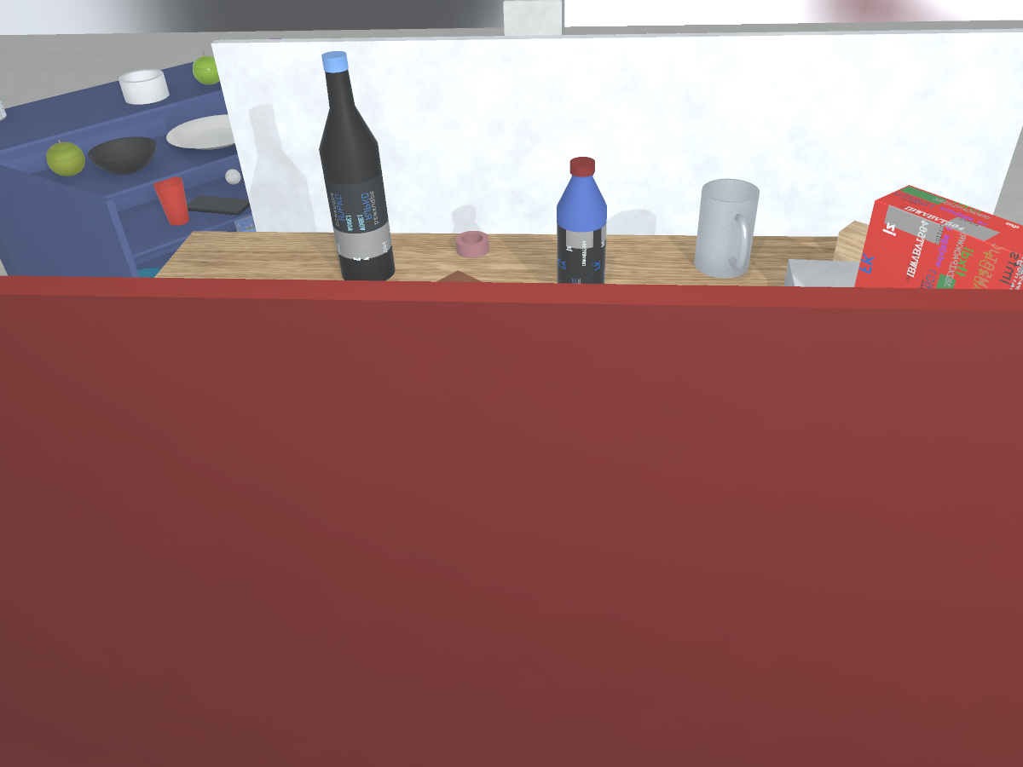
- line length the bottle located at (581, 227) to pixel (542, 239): 9.4 in.
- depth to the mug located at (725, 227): 43.9 in.
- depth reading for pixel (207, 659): 25.8 in.
